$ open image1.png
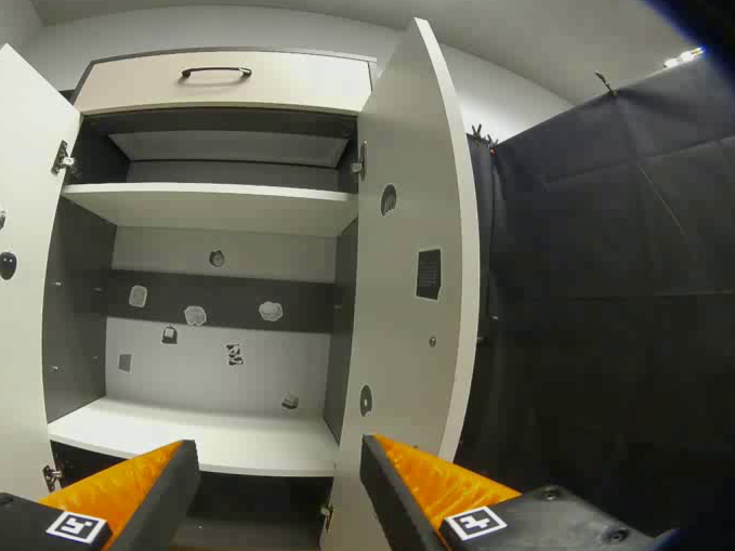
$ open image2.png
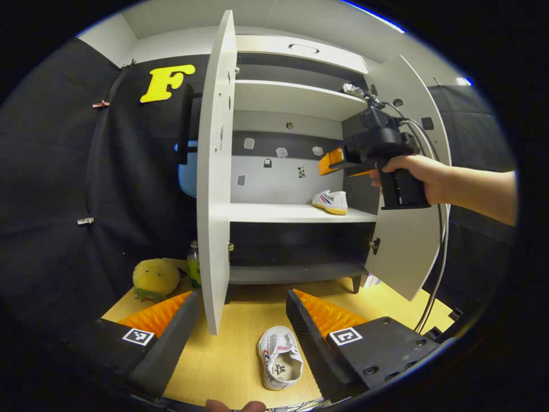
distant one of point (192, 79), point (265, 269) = point (192, 79)
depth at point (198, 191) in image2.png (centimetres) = 19.6
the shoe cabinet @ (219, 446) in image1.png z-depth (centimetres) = 44.2
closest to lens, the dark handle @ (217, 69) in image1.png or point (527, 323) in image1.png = dark handle @ (217, 69) in image1.png
